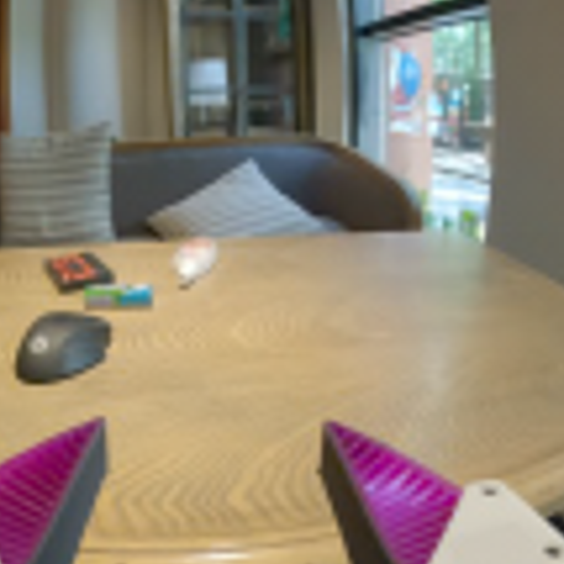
how far is it pixel 34,97 to pixel 540,250
a. 76 cm
b. 295 cm
c. 149 cm
Answer:
b
What is the direct line distance between pixel 366,18 and pixel 13,477?
a. 457 cm
b. 252 cm
Answer:
b
camera to pixel 13,477 distance pls
a. 17 cm
b. 10 cm
Answer:
b
Distance from pixel 202,118 to pixel 524,113?
a. 192 cm
b. 314 cm
Answer:
a
For this image, determine the depth of pixel 366,18.
a. 211 cm
b. 408 cm
Answer:
a
How far is pixel 392,324 from me, looking through this camera?
a. 52 cm
b. 83 cm
c. 131 cm
d. 33 cm
Answer:
a
Camera distance of pixel 34,97?
a. 254 cm
b. 125 cm
Answer:
a
